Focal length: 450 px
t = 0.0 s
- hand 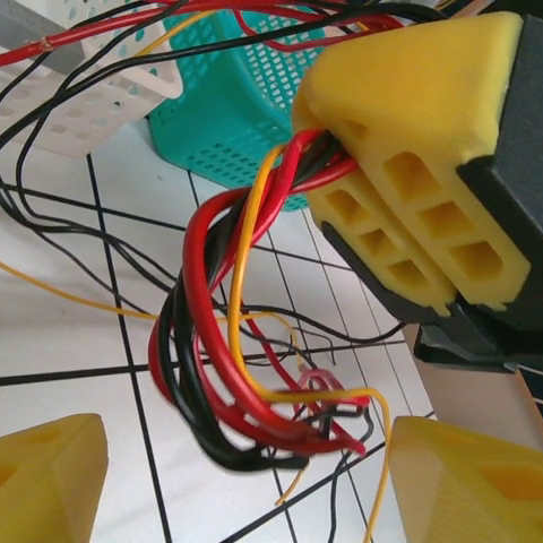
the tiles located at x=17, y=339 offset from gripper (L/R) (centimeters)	10.2 left
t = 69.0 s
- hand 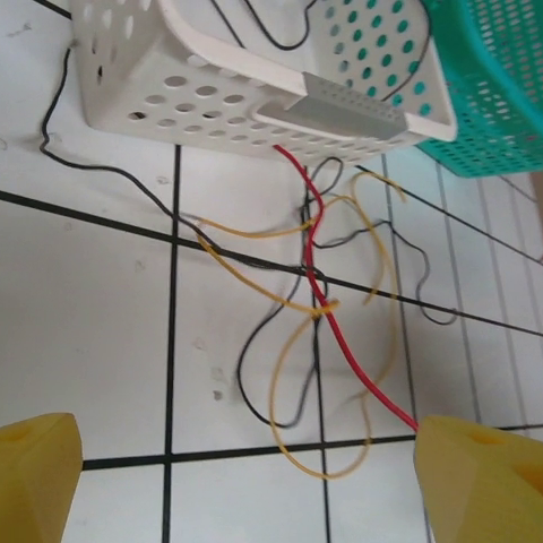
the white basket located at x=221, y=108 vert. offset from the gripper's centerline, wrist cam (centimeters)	5.1 up
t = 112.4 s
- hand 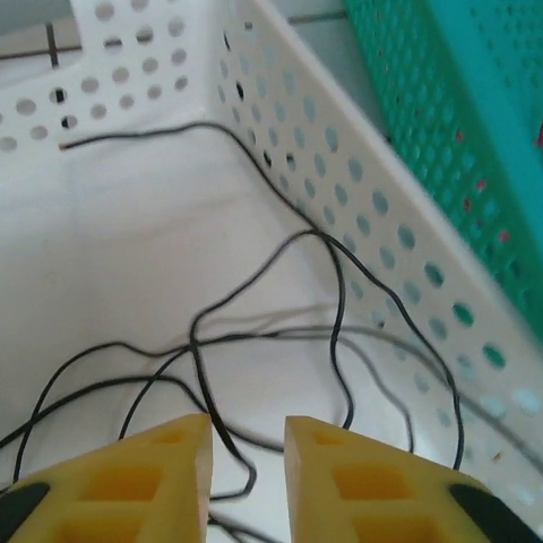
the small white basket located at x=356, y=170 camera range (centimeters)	14.9
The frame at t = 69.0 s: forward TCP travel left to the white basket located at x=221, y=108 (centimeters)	13.8
